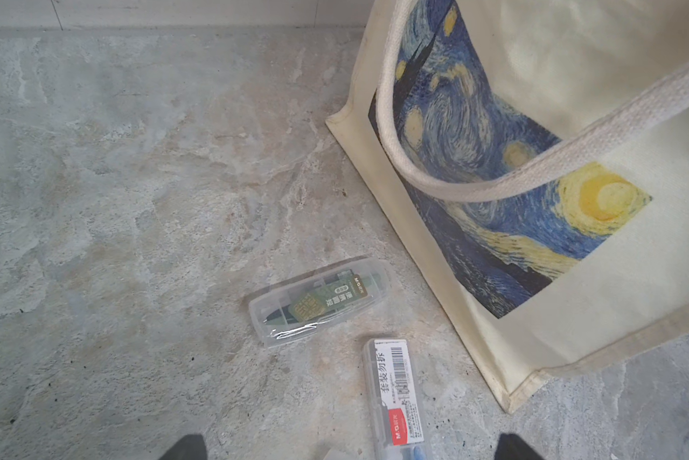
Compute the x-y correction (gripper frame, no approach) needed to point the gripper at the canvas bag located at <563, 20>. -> 0.096 m right, 0.097 m up
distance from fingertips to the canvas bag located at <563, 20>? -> 0.187 m
